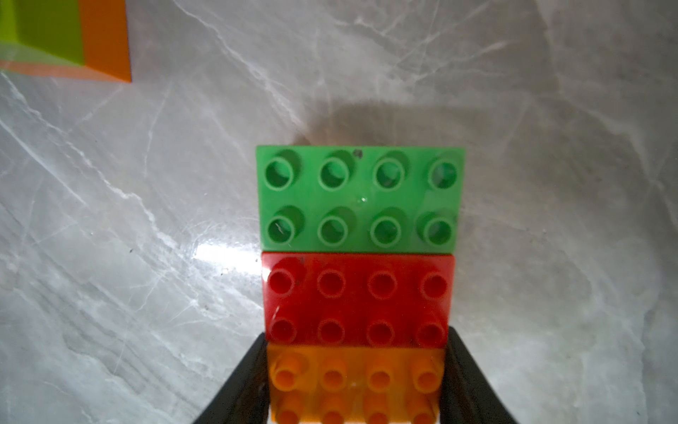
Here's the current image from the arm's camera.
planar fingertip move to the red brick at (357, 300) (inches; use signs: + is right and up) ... 0.2, 1.2
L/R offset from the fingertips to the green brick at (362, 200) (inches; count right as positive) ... 0.3
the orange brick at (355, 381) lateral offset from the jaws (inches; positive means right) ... 0.2
